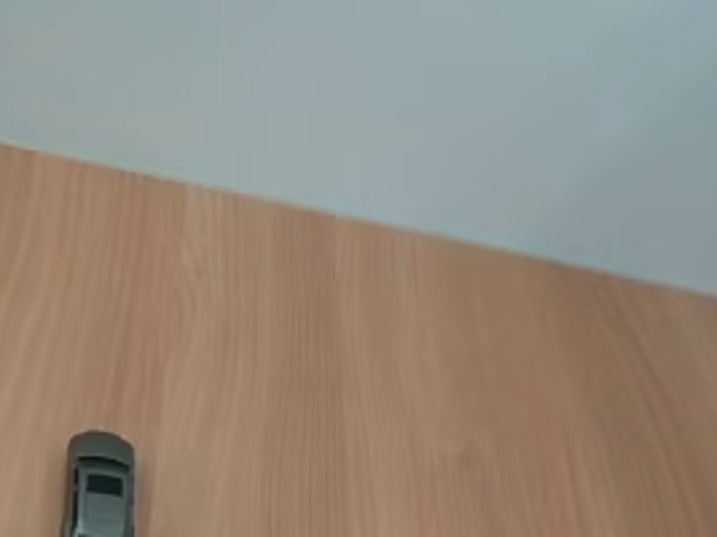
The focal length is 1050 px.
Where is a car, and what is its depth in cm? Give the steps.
Position in the image: (98, 535)
Edge pixels: (65, 506), (132, 506)
Apparent size = 132 - 65 = 67 px
Real size ≈ 2.4 cm
Depth = focal length · real size / apparent size = 1050 · 2.4 / 67 = 37.6 cm
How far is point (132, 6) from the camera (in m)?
0.50
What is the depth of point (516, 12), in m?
0.50
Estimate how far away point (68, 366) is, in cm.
45.7
